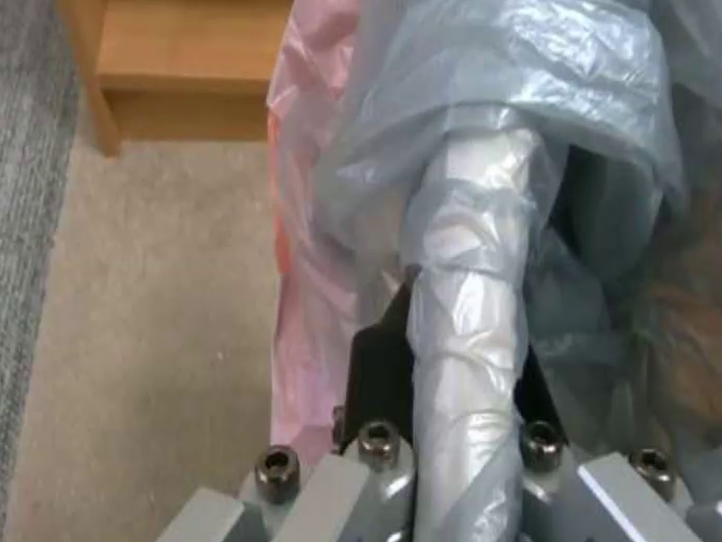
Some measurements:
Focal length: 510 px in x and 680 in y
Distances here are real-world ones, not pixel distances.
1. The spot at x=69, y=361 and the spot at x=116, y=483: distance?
8.5 cm.
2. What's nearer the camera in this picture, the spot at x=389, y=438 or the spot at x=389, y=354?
The spot at x=389, y=438.
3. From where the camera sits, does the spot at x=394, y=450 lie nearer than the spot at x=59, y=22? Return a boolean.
True
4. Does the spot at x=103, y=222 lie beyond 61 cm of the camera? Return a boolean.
False
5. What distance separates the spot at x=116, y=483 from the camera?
35.9 cm.
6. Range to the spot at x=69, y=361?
39.3 cm.
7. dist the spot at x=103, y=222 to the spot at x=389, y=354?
39.7 cm.
